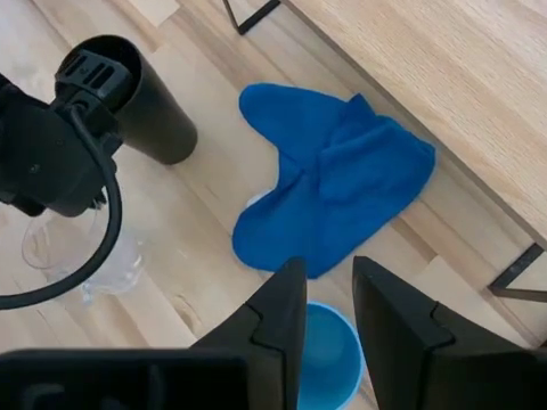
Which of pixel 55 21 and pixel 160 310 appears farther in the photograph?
pixel 55 21

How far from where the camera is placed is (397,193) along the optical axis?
0.351m

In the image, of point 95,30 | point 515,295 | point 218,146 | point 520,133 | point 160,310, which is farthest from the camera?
point 95,30

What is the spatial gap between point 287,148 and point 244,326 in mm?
333

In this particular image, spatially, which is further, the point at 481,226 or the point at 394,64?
the point at 481,226

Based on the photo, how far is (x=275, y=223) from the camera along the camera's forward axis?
370 mm

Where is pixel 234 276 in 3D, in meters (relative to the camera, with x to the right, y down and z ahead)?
(-0.039, 0.072, 0.376)

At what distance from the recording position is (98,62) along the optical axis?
28.4cm

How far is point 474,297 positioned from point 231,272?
23.5cm

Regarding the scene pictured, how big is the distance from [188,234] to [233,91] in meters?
0.168

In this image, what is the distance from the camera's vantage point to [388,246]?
356 mm

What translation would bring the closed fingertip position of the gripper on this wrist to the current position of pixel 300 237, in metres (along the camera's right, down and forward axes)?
(0.008, 0.013, 0.256)

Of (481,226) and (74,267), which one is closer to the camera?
(481,226)

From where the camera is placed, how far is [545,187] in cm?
20.4

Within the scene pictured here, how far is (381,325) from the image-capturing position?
0.273 feet

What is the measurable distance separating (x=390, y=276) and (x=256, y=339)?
0.143 feet

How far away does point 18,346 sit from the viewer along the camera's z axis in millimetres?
403

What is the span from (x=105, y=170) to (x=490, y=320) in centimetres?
34.1

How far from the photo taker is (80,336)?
39.2 cm

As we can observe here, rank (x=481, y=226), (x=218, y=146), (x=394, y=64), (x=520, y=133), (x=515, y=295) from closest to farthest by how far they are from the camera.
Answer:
1. (x=520, y=133)
2. (x=394, y=64)
3. (x=515, y=295)
4. (x=481, y=226)
5. (x=218, y=146)

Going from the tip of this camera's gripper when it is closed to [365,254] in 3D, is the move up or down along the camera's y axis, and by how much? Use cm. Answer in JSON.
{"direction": "down", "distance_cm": 2.9}

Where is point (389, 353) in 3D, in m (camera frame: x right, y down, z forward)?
(0.025, 0.033, 0.079)

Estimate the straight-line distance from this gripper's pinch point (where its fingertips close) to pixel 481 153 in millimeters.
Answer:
162

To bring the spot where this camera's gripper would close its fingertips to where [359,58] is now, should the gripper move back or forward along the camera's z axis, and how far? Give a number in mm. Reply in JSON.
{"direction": "forward", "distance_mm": 137}

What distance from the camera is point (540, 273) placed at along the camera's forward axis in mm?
326

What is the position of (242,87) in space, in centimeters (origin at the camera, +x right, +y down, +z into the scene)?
(-3.5, -13.4, 42.6)

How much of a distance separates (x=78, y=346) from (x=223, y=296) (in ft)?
0.529
